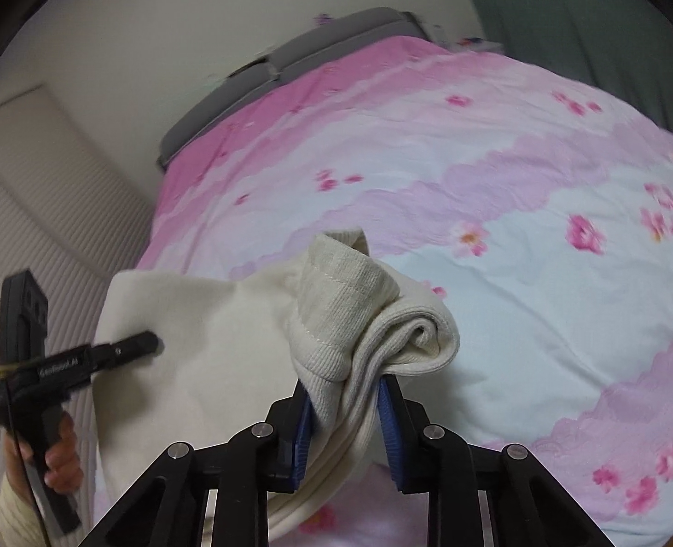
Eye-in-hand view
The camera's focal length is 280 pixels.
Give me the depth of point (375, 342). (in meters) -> 0.105 m
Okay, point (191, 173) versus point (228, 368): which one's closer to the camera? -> point (228, 368)
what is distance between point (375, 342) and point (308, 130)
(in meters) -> 0.803 m
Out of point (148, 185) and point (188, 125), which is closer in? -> point (188, 125)
